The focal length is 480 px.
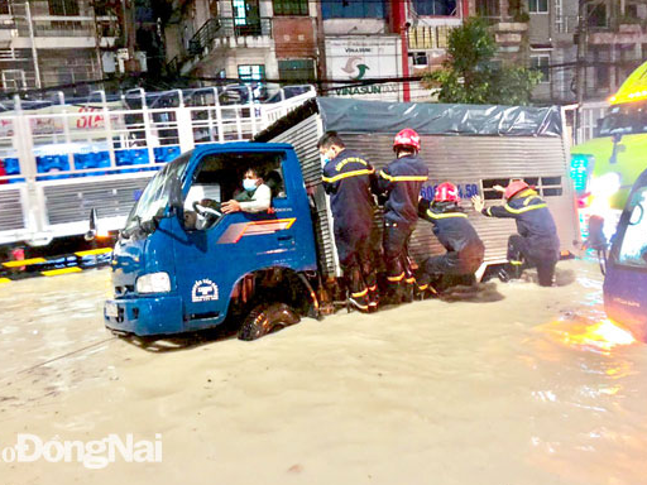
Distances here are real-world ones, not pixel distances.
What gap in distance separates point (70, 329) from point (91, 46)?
19.1m

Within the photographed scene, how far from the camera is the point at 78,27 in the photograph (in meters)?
20.4

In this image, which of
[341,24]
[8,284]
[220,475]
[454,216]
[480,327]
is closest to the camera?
[220,475]

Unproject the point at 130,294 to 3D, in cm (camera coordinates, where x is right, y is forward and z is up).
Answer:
(-162, 402, -44)

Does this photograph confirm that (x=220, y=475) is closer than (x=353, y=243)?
Yes

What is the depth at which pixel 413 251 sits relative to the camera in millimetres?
5433

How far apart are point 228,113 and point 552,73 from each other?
19.9 meters

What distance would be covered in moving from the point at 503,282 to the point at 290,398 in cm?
393

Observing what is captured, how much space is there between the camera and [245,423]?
292cm

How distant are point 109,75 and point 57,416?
66.3 ft

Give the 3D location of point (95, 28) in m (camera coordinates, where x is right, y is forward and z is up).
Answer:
(-9.72, 20.21, 9.13)

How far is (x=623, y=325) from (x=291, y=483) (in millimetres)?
2647

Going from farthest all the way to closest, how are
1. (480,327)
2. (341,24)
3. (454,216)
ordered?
(341,24), (454,216), (480,327)

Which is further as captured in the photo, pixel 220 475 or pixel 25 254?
pixel 25 254

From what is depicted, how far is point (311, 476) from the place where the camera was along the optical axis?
2367mm

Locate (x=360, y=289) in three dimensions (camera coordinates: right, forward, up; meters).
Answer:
(0.38, 4.88, -0.48)

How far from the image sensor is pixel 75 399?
11.2 feet

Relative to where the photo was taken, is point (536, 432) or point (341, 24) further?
point (341, 24)

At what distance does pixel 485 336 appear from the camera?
4239mm

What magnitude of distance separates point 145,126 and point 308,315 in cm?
578

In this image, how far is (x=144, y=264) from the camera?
3854mm

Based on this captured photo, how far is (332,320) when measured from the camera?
15.9 feet

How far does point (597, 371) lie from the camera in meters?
3.38
